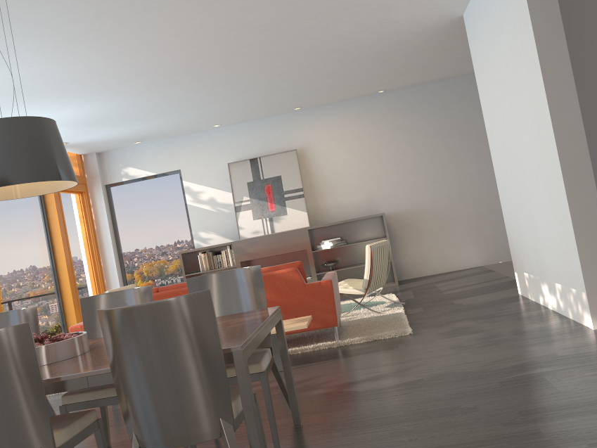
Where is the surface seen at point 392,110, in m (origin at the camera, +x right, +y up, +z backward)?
(1.57, 1.91, -10.46)

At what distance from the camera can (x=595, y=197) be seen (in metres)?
4.64

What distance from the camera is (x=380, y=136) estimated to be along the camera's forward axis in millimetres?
10488

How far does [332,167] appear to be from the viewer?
10573 mm

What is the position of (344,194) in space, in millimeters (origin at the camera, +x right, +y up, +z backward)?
(785, 501, -10553)

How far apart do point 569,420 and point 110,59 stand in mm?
5137

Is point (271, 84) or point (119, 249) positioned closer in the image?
point (271, 84)

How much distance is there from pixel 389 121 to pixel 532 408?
7.71 m

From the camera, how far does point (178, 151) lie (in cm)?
1085

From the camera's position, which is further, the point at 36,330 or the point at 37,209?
the point at 37,209

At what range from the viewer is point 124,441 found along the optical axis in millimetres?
4048

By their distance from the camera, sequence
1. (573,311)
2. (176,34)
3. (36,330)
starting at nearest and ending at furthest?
(36,330), (573,311), (176,34)

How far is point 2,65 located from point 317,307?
368cm

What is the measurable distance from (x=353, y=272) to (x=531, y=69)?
592 centimetres

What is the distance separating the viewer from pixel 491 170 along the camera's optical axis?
10.3 metres

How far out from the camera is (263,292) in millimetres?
3783

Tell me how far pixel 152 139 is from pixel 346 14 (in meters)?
5.46

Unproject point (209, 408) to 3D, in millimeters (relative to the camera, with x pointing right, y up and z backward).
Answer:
(-346, -721, -2440)

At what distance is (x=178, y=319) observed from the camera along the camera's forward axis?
93.4 inches

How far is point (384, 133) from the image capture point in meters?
10.5

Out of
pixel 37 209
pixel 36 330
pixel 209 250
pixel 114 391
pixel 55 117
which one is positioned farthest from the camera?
pixel 209 250

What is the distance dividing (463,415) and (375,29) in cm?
472
